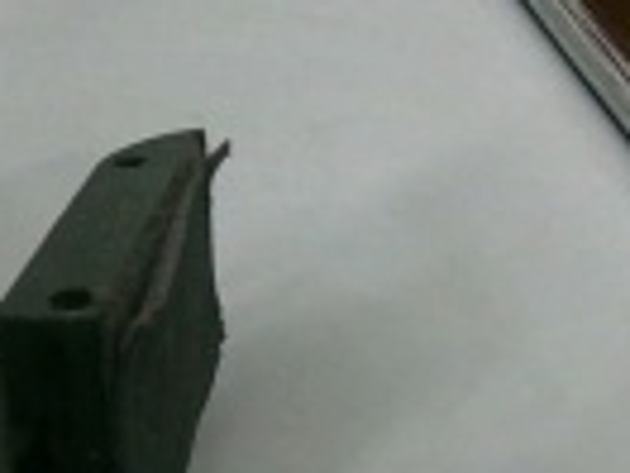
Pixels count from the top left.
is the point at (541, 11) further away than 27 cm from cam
no
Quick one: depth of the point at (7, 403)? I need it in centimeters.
approximately 7.1 cm
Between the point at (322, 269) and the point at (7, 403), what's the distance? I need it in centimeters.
approximately 7.0 cm
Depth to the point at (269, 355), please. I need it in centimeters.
approximately 13.0 cm
